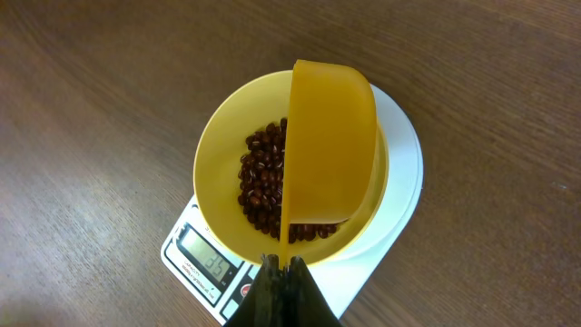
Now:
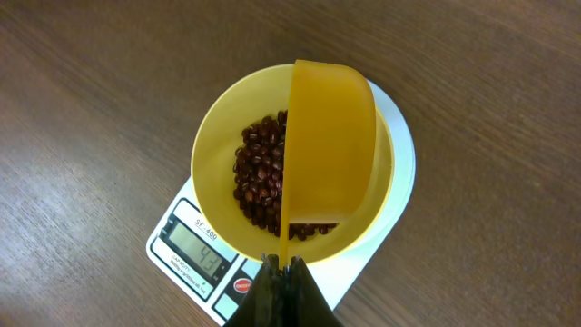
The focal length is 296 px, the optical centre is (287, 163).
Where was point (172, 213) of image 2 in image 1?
[185, 220]
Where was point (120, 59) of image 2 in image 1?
[143, 77]
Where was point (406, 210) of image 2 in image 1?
[415, 215]
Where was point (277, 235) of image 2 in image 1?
[278, 238]
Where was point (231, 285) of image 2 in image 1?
[237, 291]
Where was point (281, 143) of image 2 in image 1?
[283, 148]
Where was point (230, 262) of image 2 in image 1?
[237, 267]
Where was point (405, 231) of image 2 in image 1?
[416, 238]
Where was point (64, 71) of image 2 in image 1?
[95, 90]
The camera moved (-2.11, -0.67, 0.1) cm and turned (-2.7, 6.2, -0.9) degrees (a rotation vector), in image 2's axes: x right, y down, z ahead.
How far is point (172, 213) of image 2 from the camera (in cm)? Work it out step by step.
Match in image 1: (185, 220)
Lens distortion: small
With the camera's turn undone = (185, 220) rotated by (2.7, -6.2, 0.9) degrees = (148, 206)
Parallax in x = 148 − 172 = -24 px
Pixels from centre = 148 − 287 = -139 px
Depth = (focal length × move right − pixels from centre × move ahead) ÷ parallax = (296 × (-2.11) − (-139) × 0.1) ÷ (-24) = (-624.56 − (-13.9)) ÷ (-24) = -610.66 ÷ (-24) = 25.4 cm
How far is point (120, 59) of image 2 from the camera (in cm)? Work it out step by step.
Match in image 1: (143, 77)
Lens distortion: small
With the camera's turn undone = (143, 77) rotated by (2.7, -6.2, 0.9) degrees = (100, 53)
Parallax in x = 100 − 120 = -20 px
Pixels from centre = 100 − 287 = -187 px
Depth = (focal length × move right − pixels from centre × move ahead) ÷ parallax = (296 × (-2.11) − (-187) × 0.1) ÷ (-20) = (-624.56 − (-18.7)) ÷ (-20) = -605.86 ÷ (-20) = 30.3 cm
